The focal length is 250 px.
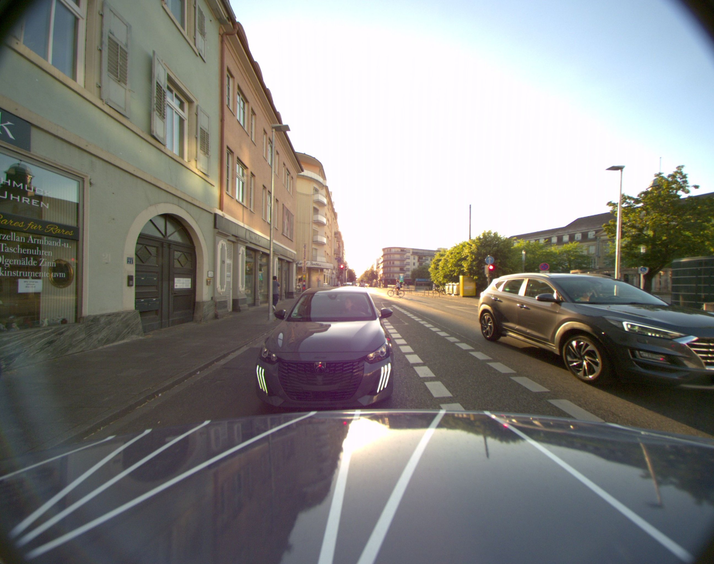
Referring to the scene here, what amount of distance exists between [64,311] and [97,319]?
49 centimetres

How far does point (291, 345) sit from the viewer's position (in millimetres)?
3130

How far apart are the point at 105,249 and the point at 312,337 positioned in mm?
5165

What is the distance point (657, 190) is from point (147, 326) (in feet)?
83.2

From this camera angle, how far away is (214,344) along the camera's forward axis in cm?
621

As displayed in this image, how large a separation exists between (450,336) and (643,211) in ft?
54.7

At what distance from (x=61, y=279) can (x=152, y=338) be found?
2479mm

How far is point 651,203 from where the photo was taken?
1443 centimetres

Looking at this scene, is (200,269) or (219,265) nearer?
(200,269)

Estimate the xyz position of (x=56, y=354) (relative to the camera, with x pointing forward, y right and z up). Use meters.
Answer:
(4.29, -5.16, -1.19)

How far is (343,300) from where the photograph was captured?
4282mm

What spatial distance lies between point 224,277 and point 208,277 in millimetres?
874

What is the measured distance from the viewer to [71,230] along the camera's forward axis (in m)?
4.67

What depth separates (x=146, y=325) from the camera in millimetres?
6564

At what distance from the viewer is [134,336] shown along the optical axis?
5.78 meters

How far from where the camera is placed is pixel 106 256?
5.21 meters

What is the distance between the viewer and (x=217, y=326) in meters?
8.53

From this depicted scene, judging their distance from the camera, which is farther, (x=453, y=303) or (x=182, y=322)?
(x=453, y=303)

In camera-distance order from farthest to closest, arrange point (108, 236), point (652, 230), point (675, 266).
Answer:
1. point (652, 230)
2. point (675, 266)
3. point (108, 236)

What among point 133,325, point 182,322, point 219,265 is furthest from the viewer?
point 219,265

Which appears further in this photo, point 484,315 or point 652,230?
point 652,230

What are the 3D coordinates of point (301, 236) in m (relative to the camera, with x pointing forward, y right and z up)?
(36.68, -8.36, 7.06)

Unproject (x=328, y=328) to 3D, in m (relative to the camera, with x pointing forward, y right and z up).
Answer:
(3.67, -0.44, -0.64)
